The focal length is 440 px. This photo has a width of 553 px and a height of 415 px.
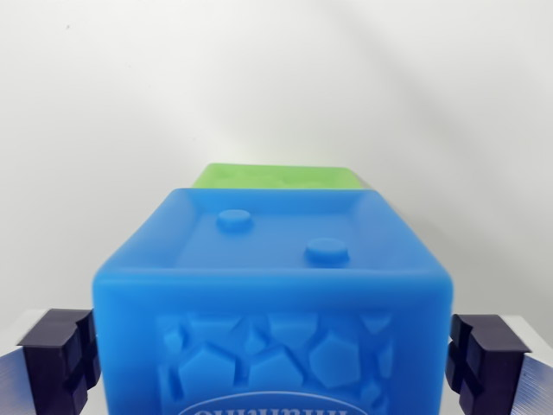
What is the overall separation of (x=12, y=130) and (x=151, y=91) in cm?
5.3

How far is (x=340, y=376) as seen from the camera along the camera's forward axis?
6.9 cm

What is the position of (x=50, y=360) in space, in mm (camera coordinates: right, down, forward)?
(-46, 30, 86)

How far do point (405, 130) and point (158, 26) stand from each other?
0.308 ft

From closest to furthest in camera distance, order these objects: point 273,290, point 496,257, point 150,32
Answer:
point 273,290 < point 150,32 < point 496,257

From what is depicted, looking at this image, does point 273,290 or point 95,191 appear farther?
point 95,191

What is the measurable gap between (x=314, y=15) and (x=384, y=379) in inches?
4.81

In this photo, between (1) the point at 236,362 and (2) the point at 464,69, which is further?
(2) the point at 464,69

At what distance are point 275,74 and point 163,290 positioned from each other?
10.9 cm

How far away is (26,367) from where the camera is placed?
86mm

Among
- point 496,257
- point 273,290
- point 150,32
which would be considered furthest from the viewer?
point 496,257

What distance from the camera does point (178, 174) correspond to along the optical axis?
0.539ft

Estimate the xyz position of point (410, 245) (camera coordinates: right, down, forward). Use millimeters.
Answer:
(22, 6, 77)

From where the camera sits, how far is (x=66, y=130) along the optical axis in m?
0.160

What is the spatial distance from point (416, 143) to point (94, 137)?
11.8 cm

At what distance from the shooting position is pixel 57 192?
16.6cm

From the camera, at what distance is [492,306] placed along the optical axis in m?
0.179

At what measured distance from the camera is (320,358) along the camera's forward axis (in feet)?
0.225

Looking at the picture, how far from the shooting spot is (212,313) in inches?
2.59

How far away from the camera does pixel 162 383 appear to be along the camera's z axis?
0.228 feet

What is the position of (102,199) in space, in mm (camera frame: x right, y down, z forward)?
(-69, -4, 167)

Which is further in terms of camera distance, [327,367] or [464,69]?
[464,69]

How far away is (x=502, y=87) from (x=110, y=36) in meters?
0.138
